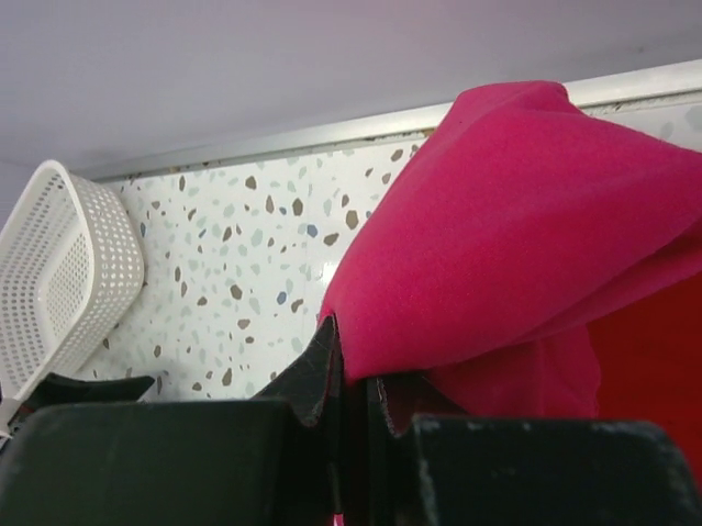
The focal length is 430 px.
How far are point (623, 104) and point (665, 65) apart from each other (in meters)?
0.034

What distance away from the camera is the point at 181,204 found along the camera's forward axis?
0.567 m

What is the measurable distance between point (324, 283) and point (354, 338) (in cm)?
34.1

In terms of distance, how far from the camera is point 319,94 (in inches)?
15.03

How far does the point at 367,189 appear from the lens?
41.4cm

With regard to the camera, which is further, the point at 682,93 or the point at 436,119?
the point at 436,119

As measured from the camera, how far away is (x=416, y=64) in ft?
1.061

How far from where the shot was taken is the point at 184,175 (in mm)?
567

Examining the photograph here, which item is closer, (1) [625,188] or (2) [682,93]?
(1) [625,188]

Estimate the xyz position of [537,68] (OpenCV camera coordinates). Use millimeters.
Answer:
(142, -148, 325)

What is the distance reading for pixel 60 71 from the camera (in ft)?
1.173

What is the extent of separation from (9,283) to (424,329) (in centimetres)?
86.6

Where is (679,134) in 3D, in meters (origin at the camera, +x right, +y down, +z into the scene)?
(0.220, -0.086, 0.283)

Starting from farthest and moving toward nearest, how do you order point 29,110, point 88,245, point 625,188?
point 88,245
point 29,110
point 625,188

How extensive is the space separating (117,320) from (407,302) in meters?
0.633

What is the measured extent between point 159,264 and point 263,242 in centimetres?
19.3

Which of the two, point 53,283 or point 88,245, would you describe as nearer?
point 88,245

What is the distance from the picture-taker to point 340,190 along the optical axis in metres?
0.431

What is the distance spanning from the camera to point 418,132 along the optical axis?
0.389 m

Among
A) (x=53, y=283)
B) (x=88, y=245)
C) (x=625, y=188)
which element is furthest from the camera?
(x=53, y=283)

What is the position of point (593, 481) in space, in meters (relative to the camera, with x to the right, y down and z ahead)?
(0.017, 0.015, 0.029)

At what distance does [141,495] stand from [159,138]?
57.2 centimetres

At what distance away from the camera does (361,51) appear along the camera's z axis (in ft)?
0.992
